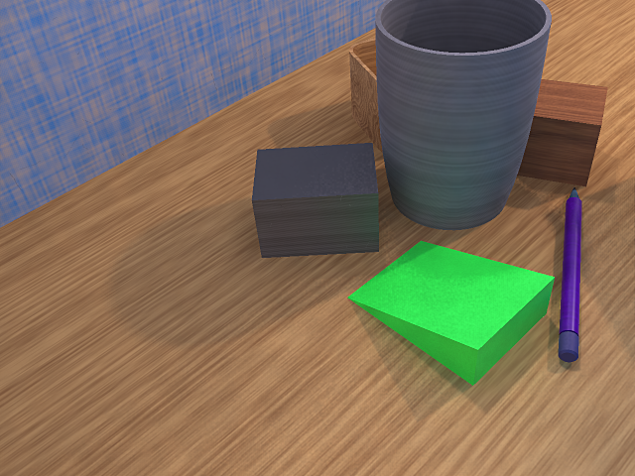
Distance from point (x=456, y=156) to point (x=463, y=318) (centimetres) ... 8.7
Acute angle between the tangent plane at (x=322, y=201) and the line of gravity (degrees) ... 1
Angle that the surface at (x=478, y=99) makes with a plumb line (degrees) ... 1
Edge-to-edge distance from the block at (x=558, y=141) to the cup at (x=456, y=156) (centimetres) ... 0.4
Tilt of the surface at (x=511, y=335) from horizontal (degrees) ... 90
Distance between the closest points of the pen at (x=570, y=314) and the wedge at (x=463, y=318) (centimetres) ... 0.6
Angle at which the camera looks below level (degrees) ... 42
